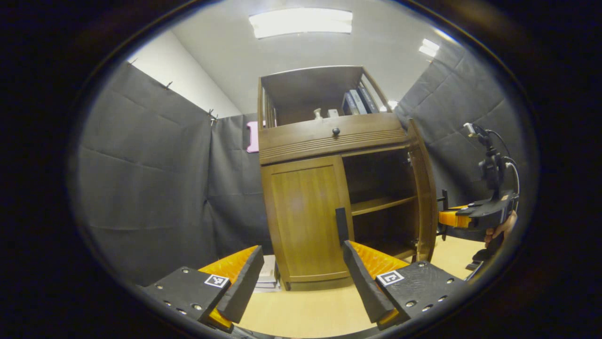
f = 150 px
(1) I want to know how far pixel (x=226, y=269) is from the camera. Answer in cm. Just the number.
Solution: 7.5
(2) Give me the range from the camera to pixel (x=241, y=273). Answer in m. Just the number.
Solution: 0.075
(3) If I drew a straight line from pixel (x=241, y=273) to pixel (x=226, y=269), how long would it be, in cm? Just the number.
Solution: 1.2
